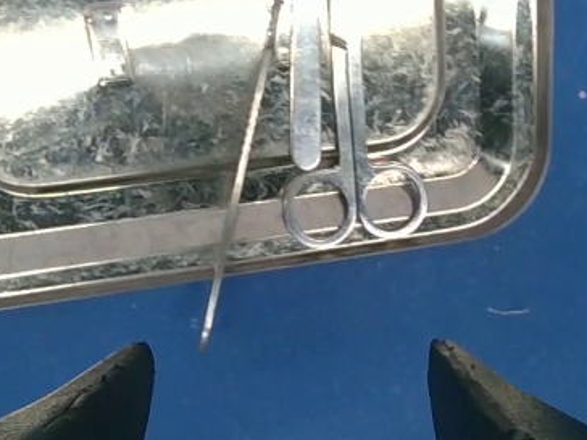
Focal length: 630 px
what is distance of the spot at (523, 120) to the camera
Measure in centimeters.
That's 23.6 cm.
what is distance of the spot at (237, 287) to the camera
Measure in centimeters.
That's 23.6 cm.
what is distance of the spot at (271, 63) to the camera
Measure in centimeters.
That's 22.1 cm.
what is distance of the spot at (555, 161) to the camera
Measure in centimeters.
That's 24.3 cm.
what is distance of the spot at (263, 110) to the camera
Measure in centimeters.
That's 22.4 cm.
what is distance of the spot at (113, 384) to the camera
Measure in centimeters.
That's 11.9 cm.
